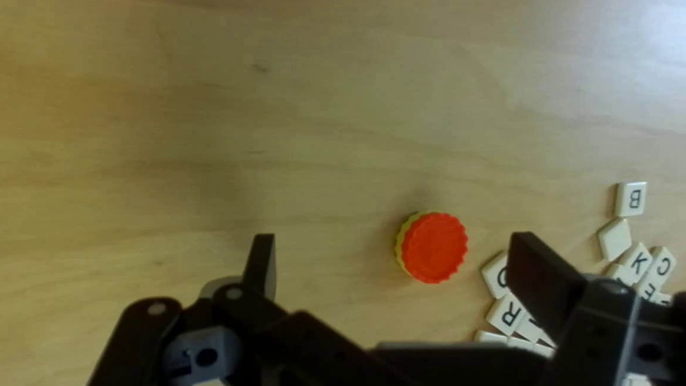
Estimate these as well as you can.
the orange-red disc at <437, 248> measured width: 34 mm
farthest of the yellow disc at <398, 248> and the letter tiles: The letter tiles
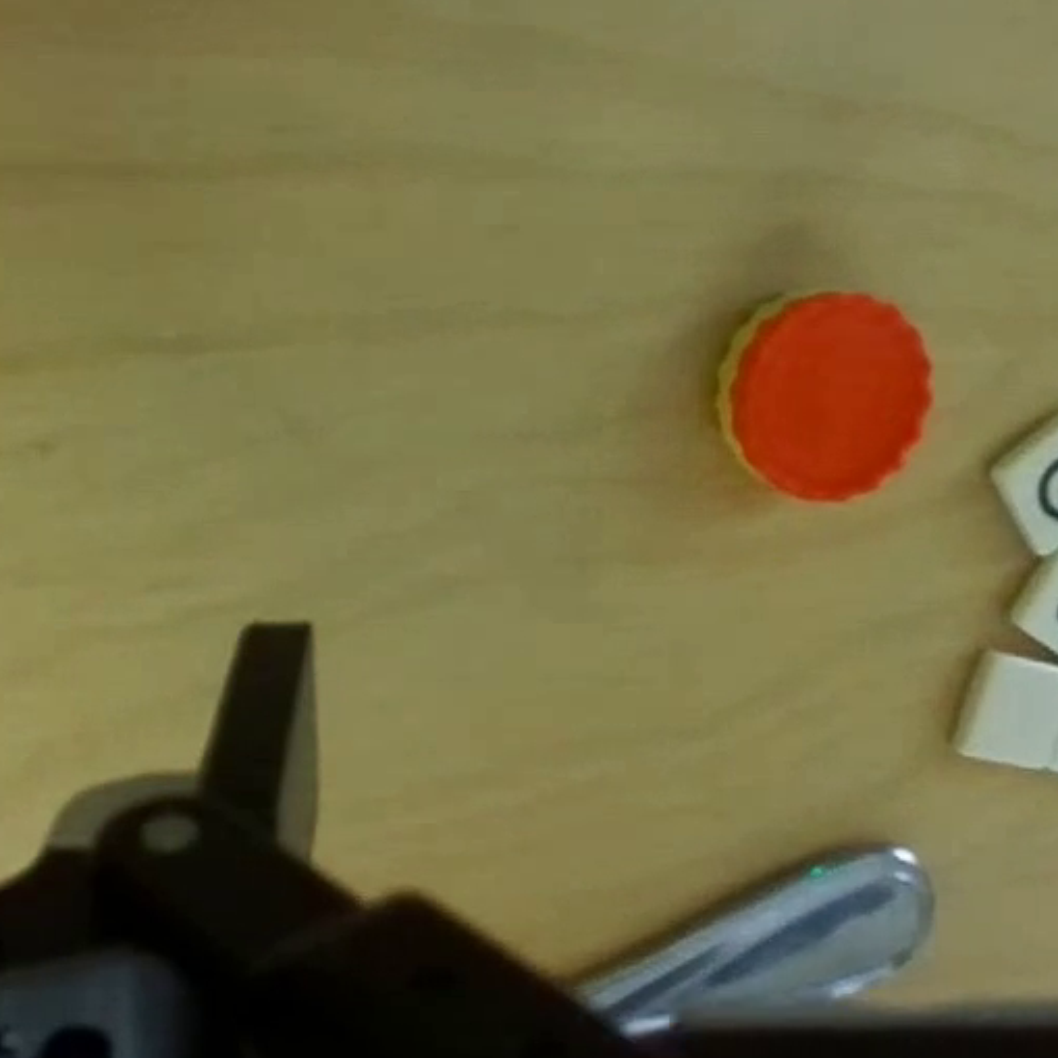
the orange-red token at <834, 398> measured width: 34 mm
